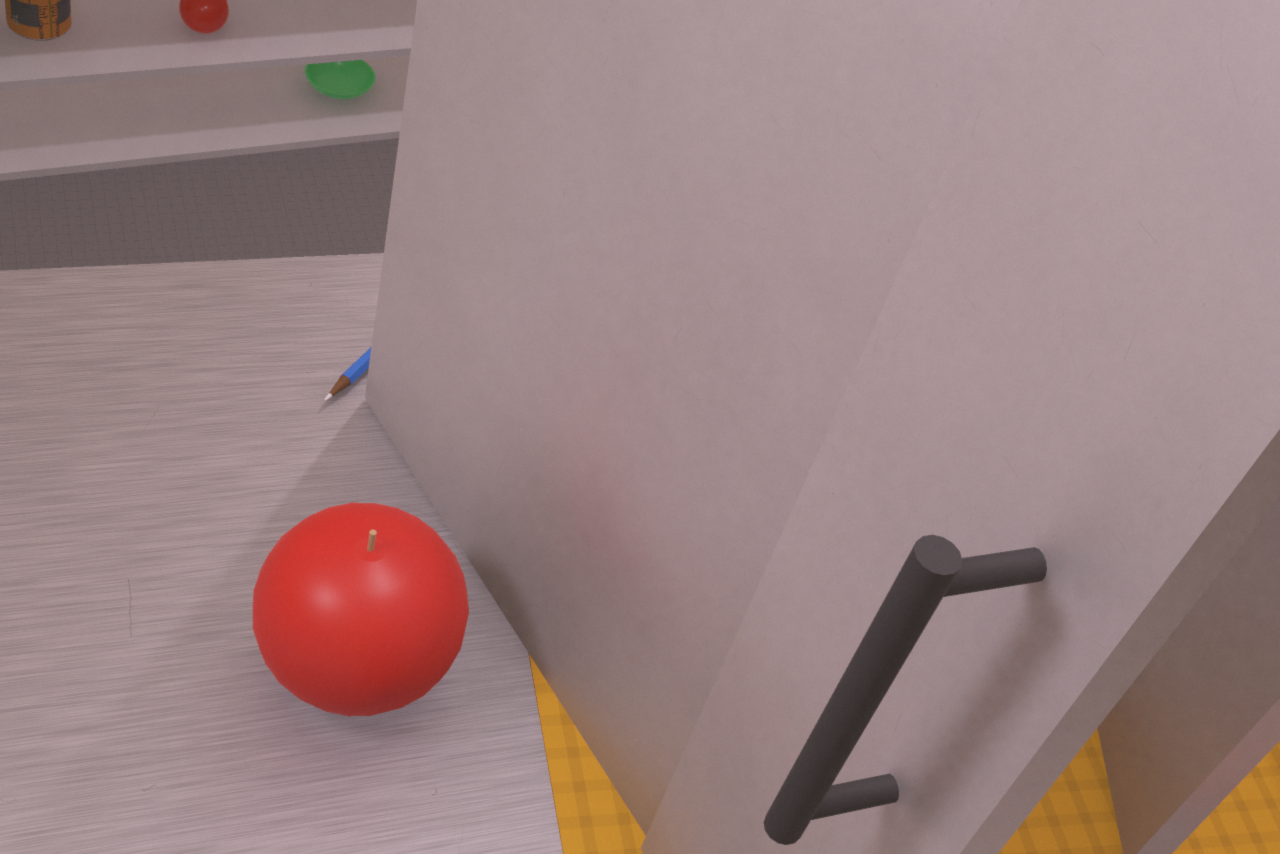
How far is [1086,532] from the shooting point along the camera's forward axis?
347 mm

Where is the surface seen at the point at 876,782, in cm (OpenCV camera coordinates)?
(6.4, 9.6, 43.4)

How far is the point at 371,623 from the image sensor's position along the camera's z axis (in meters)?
0.595

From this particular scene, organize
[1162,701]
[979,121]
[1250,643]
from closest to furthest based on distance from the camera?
1. [979,121]
2. [1250,643]
3. [1162,701]

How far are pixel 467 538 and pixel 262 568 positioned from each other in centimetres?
10.7

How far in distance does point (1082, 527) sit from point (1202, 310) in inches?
2.42

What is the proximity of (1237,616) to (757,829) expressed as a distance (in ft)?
0.722

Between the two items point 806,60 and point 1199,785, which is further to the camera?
point 1199,785

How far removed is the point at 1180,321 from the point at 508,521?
38.9 centimetres

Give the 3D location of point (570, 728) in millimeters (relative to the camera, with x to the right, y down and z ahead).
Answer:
(-29, 124, 662)

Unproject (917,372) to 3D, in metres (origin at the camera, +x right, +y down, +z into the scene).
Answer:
(0.070, -0.014, 0.405)

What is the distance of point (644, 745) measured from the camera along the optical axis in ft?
2.020

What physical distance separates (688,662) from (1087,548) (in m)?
0.242

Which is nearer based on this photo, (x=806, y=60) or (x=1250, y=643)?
(x=806, y=60)

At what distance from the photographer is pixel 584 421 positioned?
58.4 centimetres

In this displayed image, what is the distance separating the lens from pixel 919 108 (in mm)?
394

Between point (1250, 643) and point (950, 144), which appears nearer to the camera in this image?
point (950, 144)

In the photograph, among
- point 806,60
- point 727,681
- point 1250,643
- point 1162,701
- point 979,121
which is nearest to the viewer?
point 979,121

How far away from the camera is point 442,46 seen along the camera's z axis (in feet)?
1.953

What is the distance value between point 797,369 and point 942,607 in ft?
0.304

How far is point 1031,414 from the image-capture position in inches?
14.23

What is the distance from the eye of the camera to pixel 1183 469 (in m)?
0.316

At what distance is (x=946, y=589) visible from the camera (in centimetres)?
35.0
